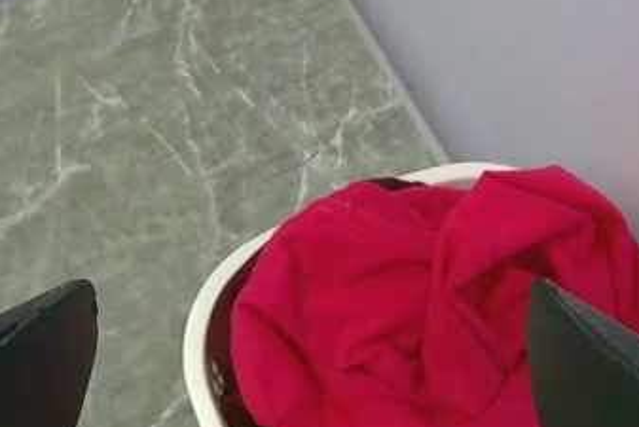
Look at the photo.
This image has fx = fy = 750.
Prompt: Give the distance from the end effector fingertips to the white basket at <200, 329>. [inches] Digits only.
Response: 9.1

